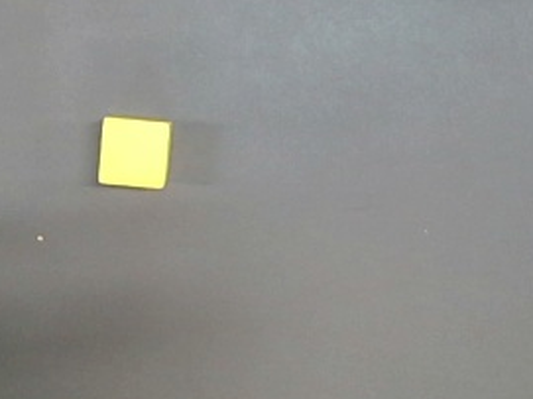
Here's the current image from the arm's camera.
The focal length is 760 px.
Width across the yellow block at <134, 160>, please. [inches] The yellow block at <134, 160> is approximately 1.9 inches in width.
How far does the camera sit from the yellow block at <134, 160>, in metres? The yellow block at <134, 160> is at a depth of 0.546 metres.
